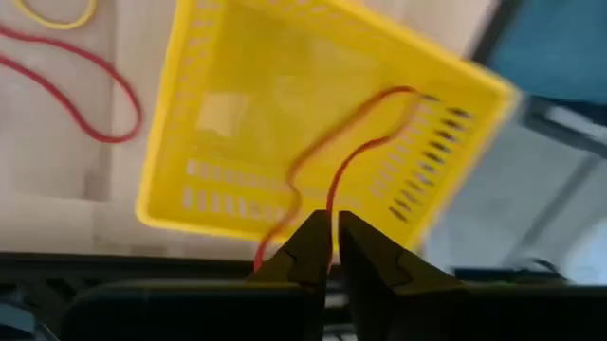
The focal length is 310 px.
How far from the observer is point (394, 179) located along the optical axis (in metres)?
0.199

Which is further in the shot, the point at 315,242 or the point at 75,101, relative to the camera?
the point at 75,101

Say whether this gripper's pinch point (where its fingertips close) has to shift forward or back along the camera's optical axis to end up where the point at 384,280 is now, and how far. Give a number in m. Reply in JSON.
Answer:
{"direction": "back", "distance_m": 0.048}

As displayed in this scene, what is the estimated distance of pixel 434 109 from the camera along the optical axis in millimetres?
180

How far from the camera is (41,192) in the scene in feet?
0.549

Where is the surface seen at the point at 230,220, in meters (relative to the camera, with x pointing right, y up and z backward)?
(-0.037, -0.023, -0.152)

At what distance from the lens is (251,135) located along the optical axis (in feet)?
0.593

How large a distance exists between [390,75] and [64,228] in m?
0.214

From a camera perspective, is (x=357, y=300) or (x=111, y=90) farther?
(x=111, y=90)

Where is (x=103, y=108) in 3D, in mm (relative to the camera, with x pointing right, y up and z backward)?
(-103, 33, -155)

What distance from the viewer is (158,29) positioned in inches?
5.72

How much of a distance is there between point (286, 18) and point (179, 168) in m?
0.096

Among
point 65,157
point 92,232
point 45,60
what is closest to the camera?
point 45,60

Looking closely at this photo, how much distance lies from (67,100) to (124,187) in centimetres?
5.4

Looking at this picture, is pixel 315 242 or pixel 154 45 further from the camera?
pixel 154 45

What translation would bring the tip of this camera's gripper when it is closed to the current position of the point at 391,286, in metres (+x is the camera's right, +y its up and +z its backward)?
(0.006, -0.003, 0.051)

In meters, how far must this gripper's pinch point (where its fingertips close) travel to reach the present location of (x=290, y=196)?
0.088

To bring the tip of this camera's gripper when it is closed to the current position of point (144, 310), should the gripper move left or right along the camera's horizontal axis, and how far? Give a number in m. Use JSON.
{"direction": "left", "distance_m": 0.029}

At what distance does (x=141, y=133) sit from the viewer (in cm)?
16.6

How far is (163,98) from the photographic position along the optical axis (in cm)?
11.3

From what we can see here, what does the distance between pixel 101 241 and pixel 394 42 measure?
20.2 cm

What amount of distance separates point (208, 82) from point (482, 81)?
134 mm

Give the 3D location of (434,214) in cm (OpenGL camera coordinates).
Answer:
(7.4, -2.4, -17.6)

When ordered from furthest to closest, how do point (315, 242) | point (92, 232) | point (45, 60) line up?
point (92, 232)
point (45, 60)
point (315, 242)

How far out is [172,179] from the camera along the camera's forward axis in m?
0.153

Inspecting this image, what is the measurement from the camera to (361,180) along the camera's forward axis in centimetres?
21.2

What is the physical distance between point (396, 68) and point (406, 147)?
0.049 m
